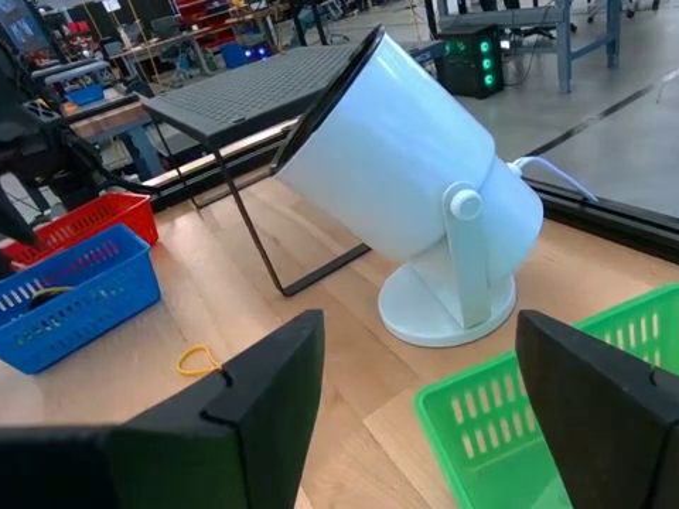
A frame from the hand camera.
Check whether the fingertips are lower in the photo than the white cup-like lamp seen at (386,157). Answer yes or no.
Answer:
yes
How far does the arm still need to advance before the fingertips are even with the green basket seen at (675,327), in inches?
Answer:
about 4.4 in
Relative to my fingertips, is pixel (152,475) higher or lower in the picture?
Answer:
lower
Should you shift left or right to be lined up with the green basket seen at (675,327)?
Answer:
right
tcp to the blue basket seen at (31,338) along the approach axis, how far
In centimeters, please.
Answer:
about 23.7 cm
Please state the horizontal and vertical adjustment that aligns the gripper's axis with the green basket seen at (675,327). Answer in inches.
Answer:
right: 5.5 in / down: 2.5 in
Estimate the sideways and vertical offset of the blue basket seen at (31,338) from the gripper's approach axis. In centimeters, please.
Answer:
left: 30.7 cm / down: 14.6 cm
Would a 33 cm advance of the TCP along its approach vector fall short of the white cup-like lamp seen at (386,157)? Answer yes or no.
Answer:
no
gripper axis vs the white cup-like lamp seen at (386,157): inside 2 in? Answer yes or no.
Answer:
yes
